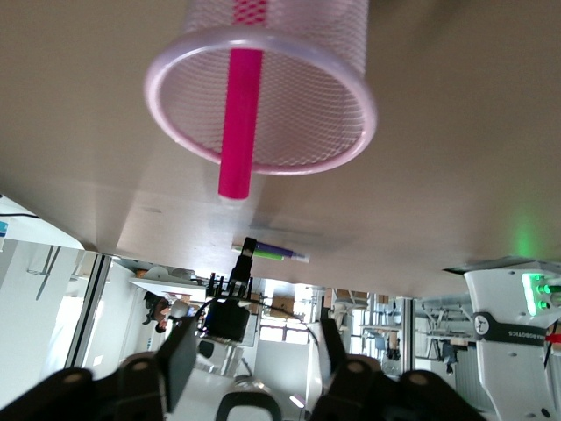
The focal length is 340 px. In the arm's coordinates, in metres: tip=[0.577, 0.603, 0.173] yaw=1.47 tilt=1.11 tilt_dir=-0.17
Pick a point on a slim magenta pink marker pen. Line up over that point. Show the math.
Slim magenta pink marker pen: pixel (238, 123)
Spot straight below the gripper: (298, 57)
Error right in the image ≈ -0.017 m
Error up in the image ≈ 0.059 m (measured parallel to the ground, though from here the point appears below the landing spot)
Image right, in the arm's axes = (cos(yaw), sin(yaw)) = (cos(1.47), sin(1.47)) = (0.101, 0.995)
Image up, in the arm's axes = (-sin(yaw), cos(yaw)) = (-0.995, 0.101)
Move = error right × image right + error up × image up = -0.017 × (0.101, 0.995) + 0.059 × (-0.995, 0.101) = (-0.060, -0.011) m
New position = tip + move = (0.577, 0.603) + (-0.060, -0.011) = (0.517, 0.592) m
Distance to move = √((-0.060)² + (-0.011)²) = 0.061 m
Lined up already (within 0.02 m)? 0.061 ≥ 0.02, so no
